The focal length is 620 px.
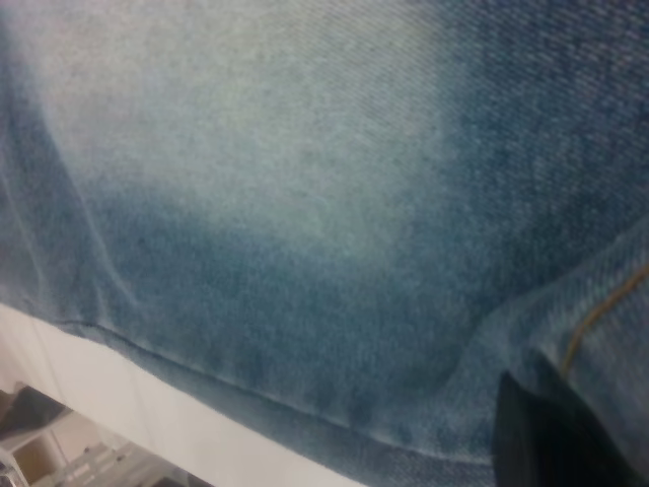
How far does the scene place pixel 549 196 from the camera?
0.122 m

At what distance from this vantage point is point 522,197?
0.414 feet

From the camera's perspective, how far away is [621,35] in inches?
4.01

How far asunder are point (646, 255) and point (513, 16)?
0.048 meters

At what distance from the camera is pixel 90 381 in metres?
0.332

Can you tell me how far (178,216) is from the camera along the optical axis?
21.1cm

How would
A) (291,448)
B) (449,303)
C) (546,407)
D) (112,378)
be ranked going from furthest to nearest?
(112,378), (291,448), (449,303), (546,407)

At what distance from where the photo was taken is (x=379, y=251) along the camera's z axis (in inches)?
6.12

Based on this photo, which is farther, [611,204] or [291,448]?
[291,448]

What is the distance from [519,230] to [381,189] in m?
0.034

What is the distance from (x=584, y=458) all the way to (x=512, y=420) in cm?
2.0

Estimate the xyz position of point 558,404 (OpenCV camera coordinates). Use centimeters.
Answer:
(4.4, 2.8, 11.4)

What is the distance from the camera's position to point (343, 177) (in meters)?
0.154

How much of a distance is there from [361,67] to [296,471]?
5.72 inches

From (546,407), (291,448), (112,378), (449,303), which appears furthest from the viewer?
(112,378)

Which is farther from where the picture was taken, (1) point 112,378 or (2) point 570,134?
(1) point 112,378

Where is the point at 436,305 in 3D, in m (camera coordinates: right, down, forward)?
(0.029, 0.014, 0.151)

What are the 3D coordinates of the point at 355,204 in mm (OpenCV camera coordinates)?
(9, -11, 155)

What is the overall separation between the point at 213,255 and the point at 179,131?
42 mm

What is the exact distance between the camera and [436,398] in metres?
0.160

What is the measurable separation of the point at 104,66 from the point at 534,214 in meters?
0.147

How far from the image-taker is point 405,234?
0.488 feet

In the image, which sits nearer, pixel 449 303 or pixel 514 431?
pixel 514 431
